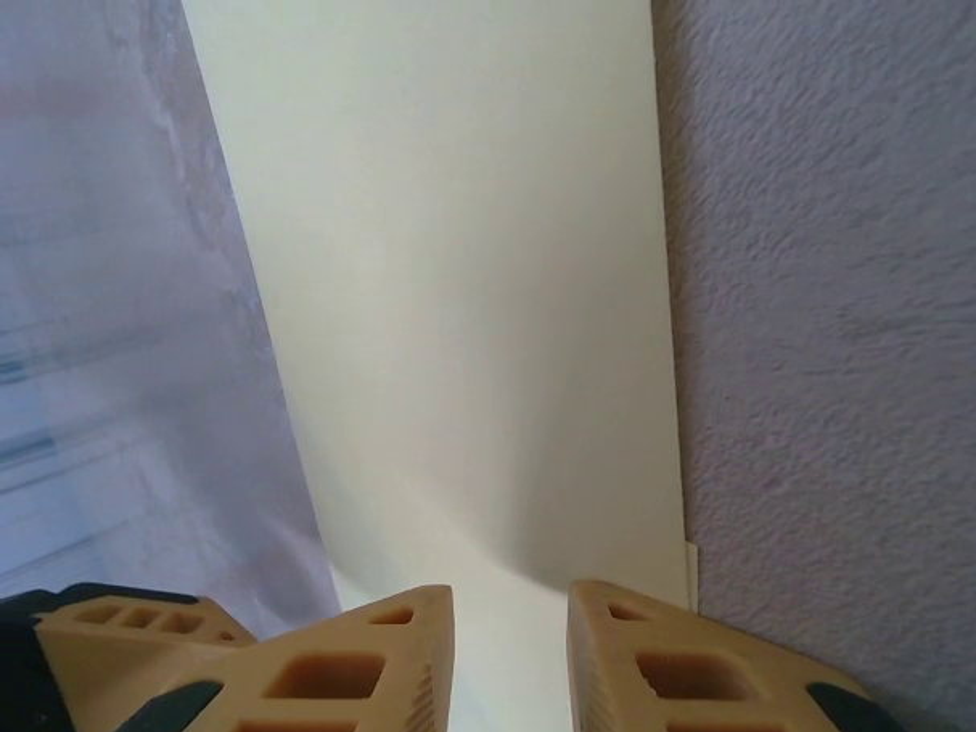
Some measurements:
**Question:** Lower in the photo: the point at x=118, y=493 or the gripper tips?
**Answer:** The gripper tips.

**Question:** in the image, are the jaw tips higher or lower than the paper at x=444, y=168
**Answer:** Lower.

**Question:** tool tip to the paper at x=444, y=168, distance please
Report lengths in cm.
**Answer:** 6.4 cm.

